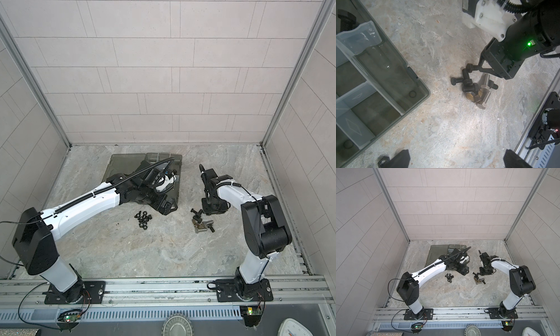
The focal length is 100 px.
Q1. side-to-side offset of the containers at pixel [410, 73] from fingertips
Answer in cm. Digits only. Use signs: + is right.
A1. -8.7

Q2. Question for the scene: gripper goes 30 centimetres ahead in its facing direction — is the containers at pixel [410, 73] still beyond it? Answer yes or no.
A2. no

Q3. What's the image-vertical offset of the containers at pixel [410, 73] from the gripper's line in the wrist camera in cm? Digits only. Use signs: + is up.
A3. 3.6

